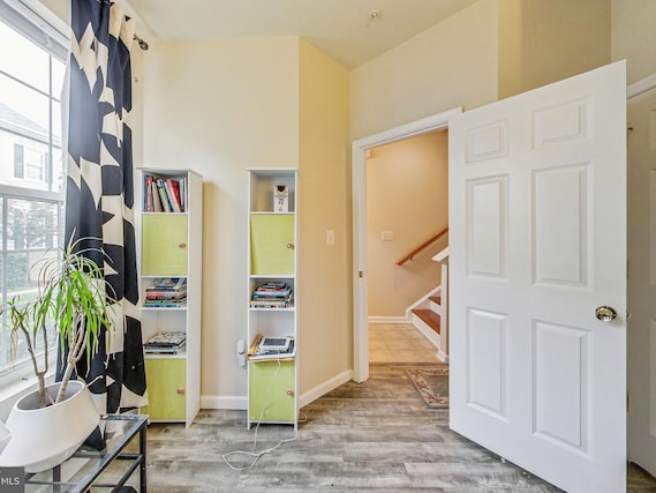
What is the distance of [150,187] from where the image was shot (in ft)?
5.43

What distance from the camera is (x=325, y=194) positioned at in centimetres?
216

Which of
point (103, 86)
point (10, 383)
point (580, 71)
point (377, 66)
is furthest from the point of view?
point (377, 66)

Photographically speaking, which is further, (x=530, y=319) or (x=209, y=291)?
(x=209, y=291)

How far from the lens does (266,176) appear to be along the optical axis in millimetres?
1896

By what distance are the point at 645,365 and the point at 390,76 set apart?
2.36 m

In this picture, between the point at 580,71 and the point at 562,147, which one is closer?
the point at 562,147

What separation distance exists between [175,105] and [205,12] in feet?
2.04

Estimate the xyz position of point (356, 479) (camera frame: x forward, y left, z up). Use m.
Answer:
(1.36, -0.14, -1.19)

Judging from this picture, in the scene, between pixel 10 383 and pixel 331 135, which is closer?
pixel 10 383

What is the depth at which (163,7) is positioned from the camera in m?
1.62

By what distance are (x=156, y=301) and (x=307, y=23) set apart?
212cm

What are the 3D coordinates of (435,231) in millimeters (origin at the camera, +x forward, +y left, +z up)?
(4158, -1623, 228)

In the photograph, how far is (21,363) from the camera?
120cm

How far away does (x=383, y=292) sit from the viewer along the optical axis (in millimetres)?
4083

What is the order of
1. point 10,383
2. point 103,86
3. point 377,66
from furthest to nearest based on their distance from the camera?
1. point 377,66
2. point 103,86
3. point 10,383

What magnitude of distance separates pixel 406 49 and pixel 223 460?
297 centimetres

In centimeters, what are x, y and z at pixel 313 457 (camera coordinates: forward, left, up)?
(148, 9, -119)

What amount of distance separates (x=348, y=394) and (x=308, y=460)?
0.72 m

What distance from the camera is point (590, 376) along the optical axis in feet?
4.22

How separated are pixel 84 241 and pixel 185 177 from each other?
0.73 metres

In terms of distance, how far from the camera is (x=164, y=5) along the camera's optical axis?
1.61 meters

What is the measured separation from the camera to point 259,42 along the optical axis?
6.26ft
